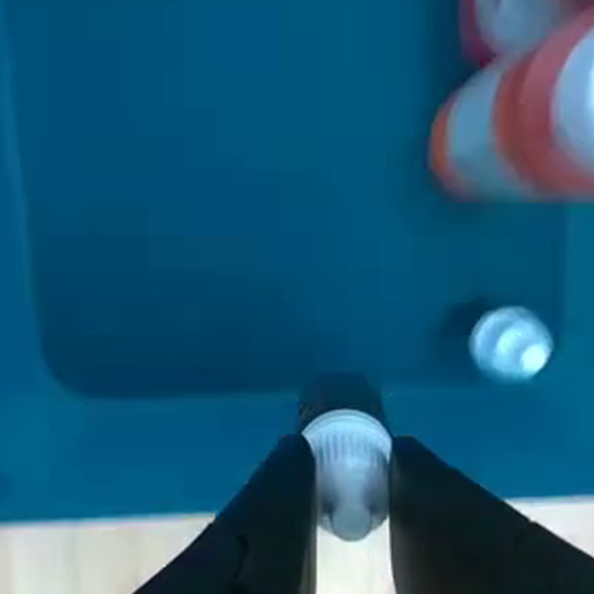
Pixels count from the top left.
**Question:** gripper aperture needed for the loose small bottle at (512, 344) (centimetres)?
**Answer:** 2.1cm or so.

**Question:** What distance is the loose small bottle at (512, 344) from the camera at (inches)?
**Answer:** Looks like 6.9in.

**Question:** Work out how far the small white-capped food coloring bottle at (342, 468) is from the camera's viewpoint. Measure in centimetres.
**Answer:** The depth is 9.9cm.

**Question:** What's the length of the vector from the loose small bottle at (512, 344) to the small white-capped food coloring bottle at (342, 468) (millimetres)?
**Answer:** I'd say 93mm.

